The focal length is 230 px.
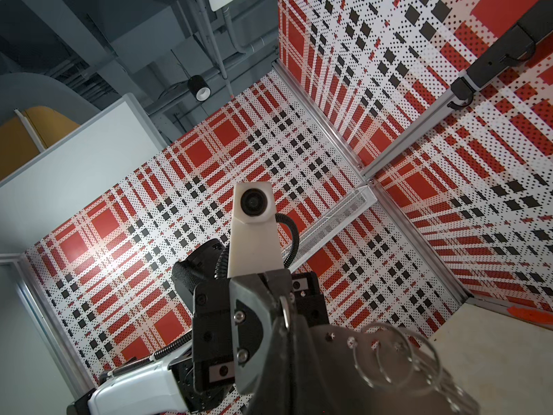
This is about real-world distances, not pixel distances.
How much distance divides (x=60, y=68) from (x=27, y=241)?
5.126 ft

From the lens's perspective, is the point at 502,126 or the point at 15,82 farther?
the point at 15,82

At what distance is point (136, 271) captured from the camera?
77.1 centimetres

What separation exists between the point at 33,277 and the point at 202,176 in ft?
1.95

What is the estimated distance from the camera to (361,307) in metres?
0.72

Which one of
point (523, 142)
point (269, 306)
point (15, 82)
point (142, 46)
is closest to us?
point (269, 306)

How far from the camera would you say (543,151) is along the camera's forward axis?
315mm

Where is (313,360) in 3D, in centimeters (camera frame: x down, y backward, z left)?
(4.3, -7.0, -1.1)

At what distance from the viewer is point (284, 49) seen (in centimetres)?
76.2

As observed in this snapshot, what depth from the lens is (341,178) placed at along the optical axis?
31.01 inches

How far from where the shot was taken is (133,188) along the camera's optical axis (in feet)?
2.66

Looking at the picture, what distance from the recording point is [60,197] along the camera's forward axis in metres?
0.86

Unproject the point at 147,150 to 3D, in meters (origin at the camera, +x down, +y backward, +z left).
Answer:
(-0.194, -0.869, 0.466)

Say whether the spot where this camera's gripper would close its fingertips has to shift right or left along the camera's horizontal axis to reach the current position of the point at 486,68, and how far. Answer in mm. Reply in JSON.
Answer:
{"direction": "right", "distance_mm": 261}

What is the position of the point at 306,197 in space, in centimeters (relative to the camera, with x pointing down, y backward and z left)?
(-3.2, -78.4, -10.4)

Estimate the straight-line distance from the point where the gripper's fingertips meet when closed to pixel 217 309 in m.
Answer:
0.09

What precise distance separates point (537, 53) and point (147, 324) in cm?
99.9

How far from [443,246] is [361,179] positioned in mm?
304

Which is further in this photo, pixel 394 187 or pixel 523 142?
pixel 394 187

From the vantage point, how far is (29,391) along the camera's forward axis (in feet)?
2.41

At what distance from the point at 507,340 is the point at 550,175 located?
1.160ft

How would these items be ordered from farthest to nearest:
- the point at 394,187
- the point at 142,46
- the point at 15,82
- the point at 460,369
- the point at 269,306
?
the point at 142,46, the point at 15,82, the point at 394,187, the point at 460,369, the point at 269,306

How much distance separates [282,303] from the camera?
120mm

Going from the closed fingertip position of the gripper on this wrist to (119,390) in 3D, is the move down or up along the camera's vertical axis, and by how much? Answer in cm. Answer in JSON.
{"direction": "down", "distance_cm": 17.8}

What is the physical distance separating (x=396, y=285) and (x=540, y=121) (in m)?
0.55

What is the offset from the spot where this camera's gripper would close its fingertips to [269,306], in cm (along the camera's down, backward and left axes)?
(0.1, -3.1, 0.8)

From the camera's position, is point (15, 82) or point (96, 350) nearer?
point (96, 350)
